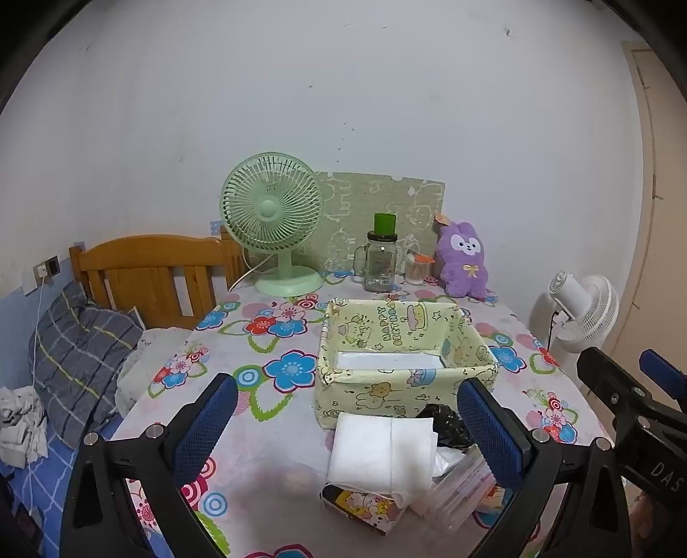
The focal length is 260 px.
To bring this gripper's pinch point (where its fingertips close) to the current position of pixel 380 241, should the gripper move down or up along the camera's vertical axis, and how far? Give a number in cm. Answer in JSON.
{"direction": "up", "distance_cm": 16.9}

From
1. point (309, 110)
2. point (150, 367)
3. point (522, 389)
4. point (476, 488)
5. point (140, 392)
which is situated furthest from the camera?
point (309, 110)

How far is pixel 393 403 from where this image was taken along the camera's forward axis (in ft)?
0.846

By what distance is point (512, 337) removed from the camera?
1.547ft

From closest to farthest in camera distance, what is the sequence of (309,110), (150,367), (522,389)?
(522,389) → (150,367) → (309,110)

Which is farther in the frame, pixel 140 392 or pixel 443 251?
pixel 443 251

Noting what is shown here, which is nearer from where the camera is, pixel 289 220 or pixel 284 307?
pixel 289 220

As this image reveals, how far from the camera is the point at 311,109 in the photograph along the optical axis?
57.3cm

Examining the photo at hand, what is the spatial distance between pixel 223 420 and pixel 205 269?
77.5 centimetres

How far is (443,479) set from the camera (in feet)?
0.641

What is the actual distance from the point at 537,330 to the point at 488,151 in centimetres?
70.5

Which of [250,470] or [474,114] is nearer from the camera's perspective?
[250,470]

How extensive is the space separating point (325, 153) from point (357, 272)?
1.128 ft

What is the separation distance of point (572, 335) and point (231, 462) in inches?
36.93

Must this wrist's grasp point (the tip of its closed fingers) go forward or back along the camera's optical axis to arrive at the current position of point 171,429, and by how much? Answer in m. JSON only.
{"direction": "back", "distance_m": 0.067}

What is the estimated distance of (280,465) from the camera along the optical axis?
0.237 meters

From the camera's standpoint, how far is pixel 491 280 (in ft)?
2.543

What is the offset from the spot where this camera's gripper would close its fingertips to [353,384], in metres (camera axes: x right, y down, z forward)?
(0.007, 0.045, 0.110)

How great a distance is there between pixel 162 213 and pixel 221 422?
87.5cm

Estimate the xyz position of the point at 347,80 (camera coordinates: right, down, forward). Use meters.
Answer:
(0.004, -0.591, 0.532)

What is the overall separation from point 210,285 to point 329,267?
15.51 inches

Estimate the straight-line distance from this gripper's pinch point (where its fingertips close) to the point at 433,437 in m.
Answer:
0.131

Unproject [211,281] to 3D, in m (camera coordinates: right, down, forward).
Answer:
(-0.434, -0.059, 0.779)

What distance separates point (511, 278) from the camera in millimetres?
770

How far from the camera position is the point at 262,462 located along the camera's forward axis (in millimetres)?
237

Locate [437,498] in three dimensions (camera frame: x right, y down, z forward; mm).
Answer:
(79, 173, 171)

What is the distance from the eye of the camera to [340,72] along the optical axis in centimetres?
52.0
